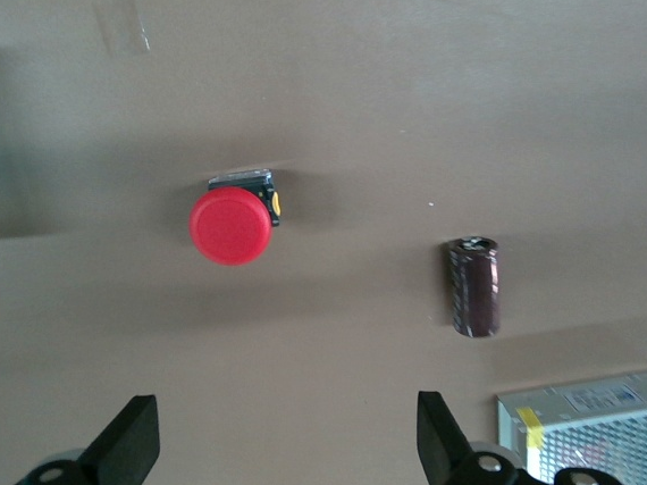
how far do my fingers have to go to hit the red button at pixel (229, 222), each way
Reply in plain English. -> It's 31 mm left, 66 mm up and 48 mm forward.
